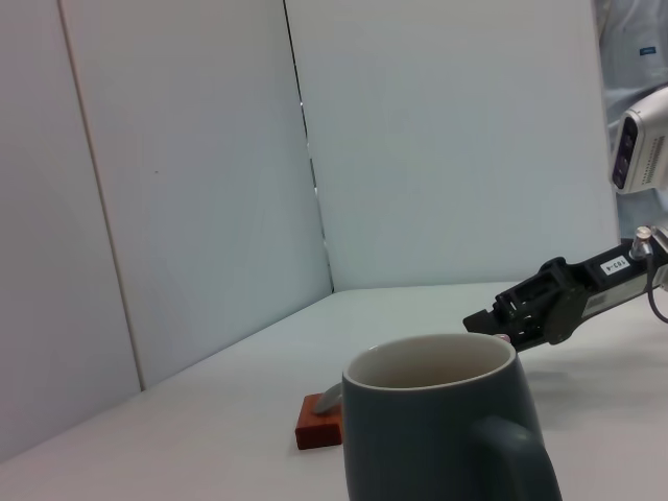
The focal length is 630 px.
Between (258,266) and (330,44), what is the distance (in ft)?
1.107

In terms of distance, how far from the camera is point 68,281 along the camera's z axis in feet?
1.857

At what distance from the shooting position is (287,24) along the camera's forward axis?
3.037ft

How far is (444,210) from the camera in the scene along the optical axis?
86.6cm

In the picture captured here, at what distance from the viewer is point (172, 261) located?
679 mm

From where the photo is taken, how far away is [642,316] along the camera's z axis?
23.27 inches

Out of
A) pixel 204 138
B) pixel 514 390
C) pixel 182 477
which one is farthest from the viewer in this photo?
pixel 204 138

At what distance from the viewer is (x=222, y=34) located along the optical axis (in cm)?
78.9

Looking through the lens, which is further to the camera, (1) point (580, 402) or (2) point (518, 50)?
(2) point (518, 50)

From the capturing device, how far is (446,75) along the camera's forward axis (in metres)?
0.828

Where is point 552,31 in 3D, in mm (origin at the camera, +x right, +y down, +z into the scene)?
(267, -262, 759)

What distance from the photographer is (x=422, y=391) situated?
25.3 cm

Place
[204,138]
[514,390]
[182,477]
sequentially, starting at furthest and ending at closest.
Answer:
[204,138] > [182,477] > [514,390]

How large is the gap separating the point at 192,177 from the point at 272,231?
160 mm

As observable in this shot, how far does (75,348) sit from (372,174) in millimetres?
486

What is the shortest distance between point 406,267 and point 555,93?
0.301m

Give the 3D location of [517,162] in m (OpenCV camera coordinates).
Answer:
(0.240, -0.115, 0.807)

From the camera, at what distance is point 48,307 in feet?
1.796

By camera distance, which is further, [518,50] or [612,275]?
[518,50]

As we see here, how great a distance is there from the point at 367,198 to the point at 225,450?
1.737 ft

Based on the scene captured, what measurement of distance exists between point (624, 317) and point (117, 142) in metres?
0.512

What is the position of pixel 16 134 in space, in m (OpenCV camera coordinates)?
(-0.259, -0.100, 0.536)

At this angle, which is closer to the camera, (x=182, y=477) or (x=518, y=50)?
(x=182, y=477)
